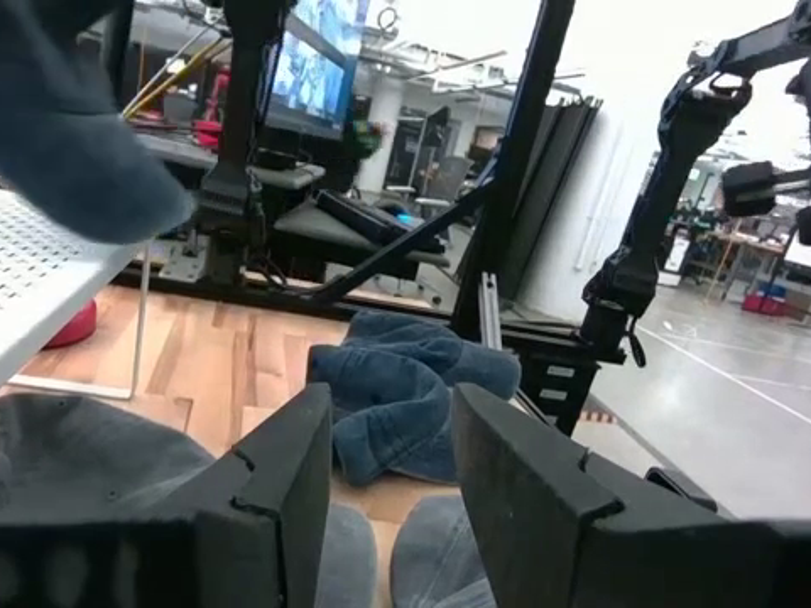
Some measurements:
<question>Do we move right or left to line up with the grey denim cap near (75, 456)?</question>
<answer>left</answer>
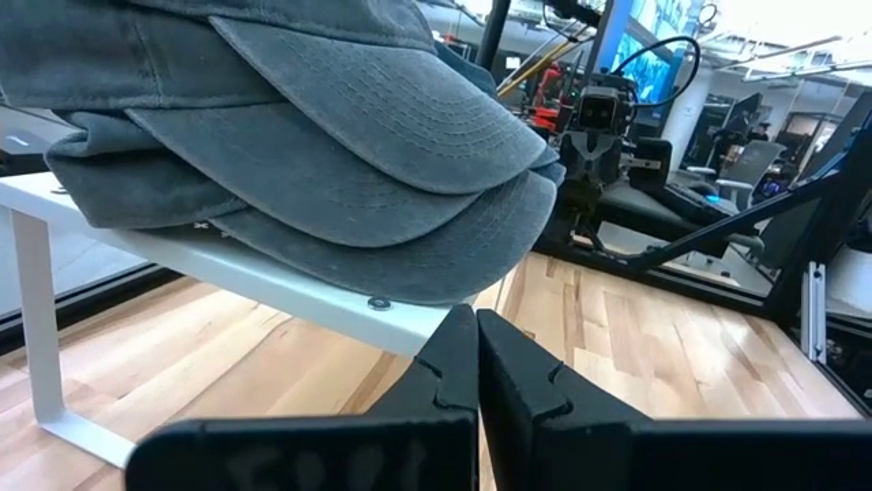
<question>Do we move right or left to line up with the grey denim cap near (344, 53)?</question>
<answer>left</answer>
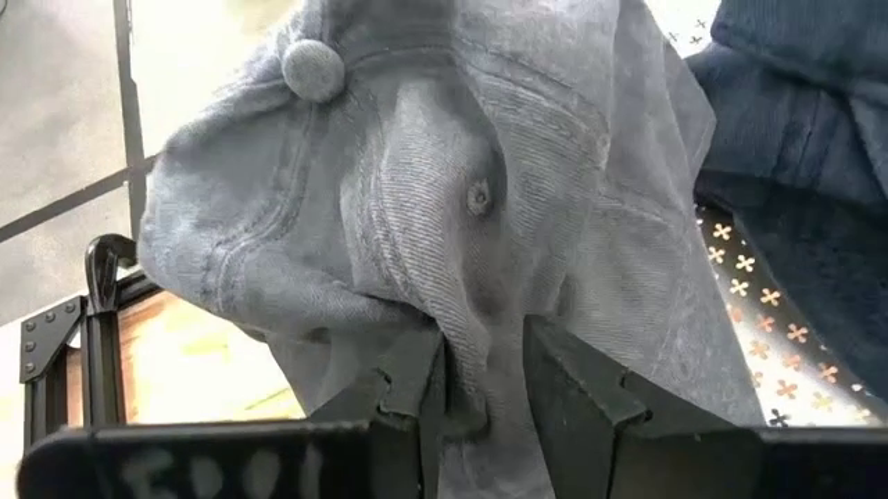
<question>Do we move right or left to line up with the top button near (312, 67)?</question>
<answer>left</answer>
